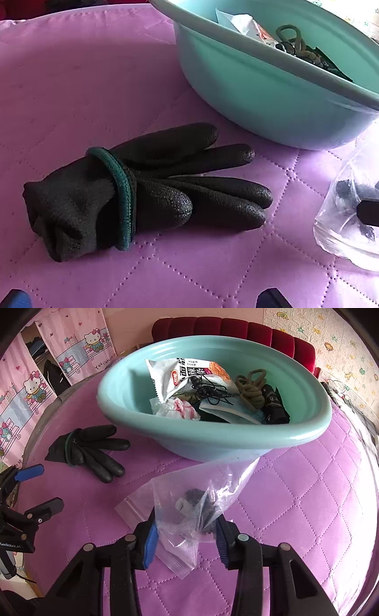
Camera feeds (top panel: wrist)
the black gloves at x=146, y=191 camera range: 5.3 in.
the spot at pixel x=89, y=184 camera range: 4.9 in.
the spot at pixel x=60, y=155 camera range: 7.2 in.
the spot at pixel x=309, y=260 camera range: 6.5 in.
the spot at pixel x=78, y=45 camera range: 11.8 in.
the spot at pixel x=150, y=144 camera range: 6.2 in.
